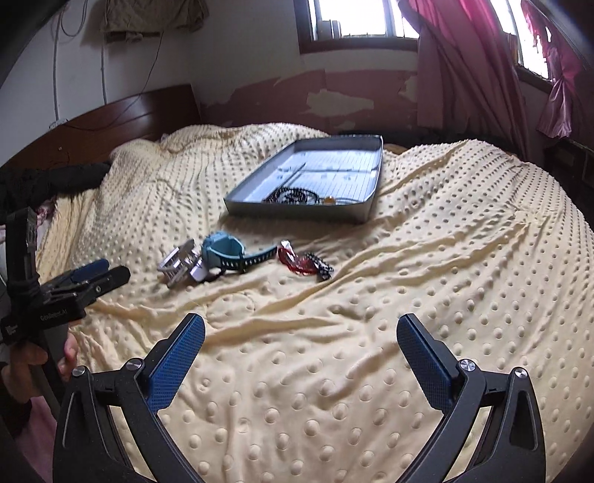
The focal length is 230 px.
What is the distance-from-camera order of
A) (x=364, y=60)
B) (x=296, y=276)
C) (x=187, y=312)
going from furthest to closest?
1. (x=364, y=60)
2. (x=296, y=276)
3. (x=187, y=312)

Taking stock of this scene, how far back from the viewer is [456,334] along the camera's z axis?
0.16 metres

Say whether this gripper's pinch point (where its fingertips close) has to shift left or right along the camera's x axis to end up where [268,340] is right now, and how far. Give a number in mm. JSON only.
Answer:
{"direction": "left", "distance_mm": 27}

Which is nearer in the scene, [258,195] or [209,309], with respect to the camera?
[209,309]

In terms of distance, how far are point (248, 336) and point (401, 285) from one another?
0.505 feet

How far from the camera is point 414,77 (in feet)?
2.56

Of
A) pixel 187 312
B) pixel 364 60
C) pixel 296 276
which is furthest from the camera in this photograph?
pixel 364 60

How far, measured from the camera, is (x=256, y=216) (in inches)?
14.59

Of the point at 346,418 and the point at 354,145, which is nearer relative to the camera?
the point at 346,418

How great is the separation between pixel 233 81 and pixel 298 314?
1590mm

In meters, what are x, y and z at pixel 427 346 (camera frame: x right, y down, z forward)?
(0.052, 0.039, 0.077)

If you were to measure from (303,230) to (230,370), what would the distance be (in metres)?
0.21

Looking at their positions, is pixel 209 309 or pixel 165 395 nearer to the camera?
pixel 165 395

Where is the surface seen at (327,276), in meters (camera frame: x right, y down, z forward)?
(0.032, 0.028, 0.250)

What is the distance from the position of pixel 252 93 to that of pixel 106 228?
128.8 cm

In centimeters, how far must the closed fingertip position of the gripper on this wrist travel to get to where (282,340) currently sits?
6.8

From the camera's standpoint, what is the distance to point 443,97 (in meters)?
0.73

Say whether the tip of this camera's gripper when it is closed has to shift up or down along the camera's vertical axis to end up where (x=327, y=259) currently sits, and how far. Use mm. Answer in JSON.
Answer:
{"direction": "up", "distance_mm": 26}

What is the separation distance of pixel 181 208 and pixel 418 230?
402mm

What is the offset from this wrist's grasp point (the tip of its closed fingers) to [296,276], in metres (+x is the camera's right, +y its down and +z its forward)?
(-0.003, -0.008, 0.125)

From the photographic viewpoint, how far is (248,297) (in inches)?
9.11

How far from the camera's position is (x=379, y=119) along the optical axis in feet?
3.31

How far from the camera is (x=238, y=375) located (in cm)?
15.6

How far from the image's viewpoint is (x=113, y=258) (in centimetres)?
28.6

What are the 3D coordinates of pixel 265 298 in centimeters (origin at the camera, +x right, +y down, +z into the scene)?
(-3.4, 4.9, 23.1)

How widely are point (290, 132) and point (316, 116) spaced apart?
0.69 metres

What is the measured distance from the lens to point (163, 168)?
1.768 ft
